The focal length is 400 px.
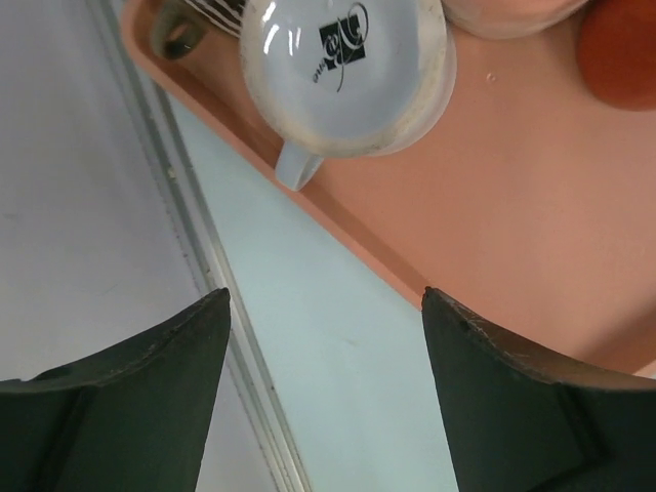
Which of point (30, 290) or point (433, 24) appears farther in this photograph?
point (30, 290)

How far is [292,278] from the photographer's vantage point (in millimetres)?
284

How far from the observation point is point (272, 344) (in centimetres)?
30.8

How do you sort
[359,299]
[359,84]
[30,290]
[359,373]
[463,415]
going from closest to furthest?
[463,415], [359,84], [30,290], [359,299], [359,373]

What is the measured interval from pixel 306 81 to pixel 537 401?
113mm

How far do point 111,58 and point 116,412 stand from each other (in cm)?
31.9

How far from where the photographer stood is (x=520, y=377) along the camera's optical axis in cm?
7.2

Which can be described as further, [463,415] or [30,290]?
[30,290]

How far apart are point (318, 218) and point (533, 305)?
138 mm

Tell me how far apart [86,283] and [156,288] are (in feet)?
0.19

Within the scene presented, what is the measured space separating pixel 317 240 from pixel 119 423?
0.20 m

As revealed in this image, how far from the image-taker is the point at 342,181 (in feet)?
0.78

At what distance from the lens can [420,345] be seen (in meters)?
0.28

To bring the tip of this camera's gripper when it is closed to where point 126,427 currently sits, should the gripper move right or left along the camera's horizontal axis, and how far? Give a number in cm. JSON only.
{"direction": "left", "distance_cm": 3.5}

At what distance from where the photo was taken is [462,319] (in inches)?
4.24

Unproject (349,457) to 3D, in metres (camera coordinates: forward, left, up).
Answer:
(0.327, -0.018, -0.175)

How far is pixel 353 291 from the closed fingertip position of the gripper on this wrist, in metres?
0.13

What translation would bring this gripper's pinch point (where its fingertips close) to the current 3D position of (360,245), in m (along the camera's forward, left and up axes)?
(0.078, -0.020, 0.018)

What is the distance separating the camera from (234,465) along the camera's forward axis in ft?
1.13

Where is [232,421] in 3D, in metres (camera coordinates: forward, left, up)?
(0.345, 0.083, -0.153)

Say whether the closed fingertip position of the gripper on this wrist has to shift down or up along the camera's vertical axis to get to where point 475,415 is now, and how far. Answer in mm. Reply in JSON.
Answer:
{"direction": "down", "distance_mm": 23}

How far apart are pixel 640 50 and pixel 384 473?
1.054 feet

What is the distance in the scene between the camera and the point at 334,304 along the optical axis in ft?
0.93

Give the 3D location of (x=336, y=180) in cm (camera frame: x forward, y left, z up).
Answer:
(23.9, -0.5, 3.9)

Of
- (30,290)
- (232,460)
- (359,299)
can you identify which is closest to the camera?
(30,290)

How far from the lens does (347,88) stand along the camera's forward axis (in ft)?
0.44

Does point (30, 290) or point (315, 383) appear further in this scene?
point (315, 383)
